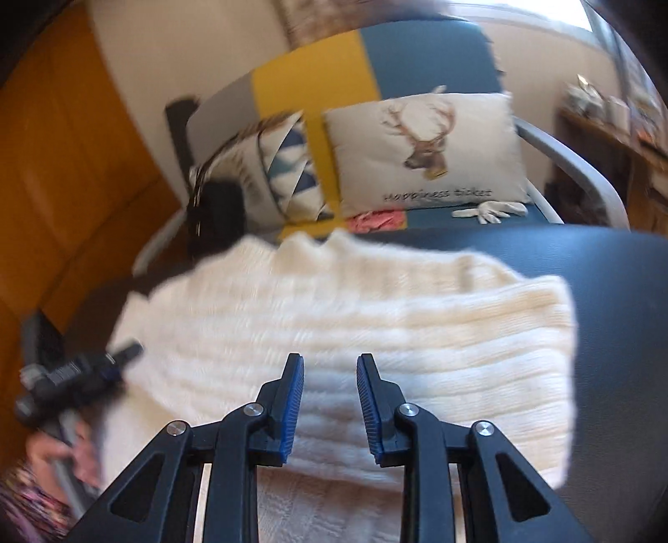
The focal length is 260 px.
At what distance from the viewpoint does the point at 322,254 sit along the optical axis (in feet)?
0.778

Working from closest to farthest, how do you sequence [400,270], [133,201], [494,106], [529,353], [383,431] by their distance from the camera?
[383,431] < [529,353] < [400,270] < [494,106] < [133,201]

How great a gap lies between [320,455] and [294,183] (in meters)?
0.659

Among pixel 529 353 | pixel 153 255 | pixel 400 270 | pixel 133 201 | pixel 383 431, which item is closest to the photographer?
pixel 383 431

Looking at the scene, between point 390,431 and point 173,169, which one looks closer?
point 390,431

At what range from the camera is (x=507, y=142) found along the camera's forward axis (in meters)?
0.418

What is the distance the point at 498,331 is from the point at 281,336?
14.2 cm

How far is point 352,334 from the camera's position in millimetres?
159

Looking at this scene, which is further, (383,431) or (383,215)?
(383,215)

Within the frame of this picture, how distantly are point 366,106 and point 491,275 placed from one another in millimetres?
574

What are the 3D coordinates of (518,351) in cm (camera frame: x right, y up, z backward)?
(9.9, -3.1, -10.5)

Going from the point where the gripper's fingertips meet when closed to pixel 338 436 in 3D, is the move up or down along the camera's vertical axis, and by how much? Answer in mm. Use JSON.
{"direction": "down", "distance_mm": 37}

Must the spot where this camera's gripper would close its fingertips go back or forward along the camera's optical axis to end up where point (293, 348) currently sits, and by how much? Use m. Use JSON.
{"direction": "forward", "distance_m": 0.039}

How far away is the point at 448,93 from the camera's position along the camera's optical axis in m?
0.463

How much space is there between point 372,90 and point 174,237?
2.578 ft

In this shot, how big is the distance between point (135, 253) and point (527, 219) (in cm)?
157.8

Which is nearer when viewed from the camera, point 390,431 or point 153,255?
point 390,431

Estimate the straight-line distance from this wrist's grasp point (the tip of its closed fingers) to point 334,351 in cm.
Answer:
2.5

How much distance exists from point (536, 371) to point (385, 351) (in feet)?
0.283

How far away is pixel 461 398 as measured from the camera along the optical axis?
107mm

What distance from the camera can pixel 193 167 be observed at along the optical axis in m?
0.840

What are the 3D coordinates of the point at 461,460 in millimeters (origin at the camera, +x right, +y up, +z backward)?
(42, -53, -60)

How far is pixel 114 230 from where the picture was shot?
0.920 metres

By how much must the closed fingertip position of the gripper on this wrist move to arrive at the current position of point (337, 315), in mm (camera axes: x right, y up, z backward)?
(5, 20, -46)

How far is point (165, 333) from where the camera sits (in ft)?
0.751

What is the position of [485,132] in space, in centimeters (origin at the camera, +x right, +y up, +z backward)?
(36.2, 36.7, -42.5)

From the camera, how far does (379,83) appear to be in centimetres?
51.5
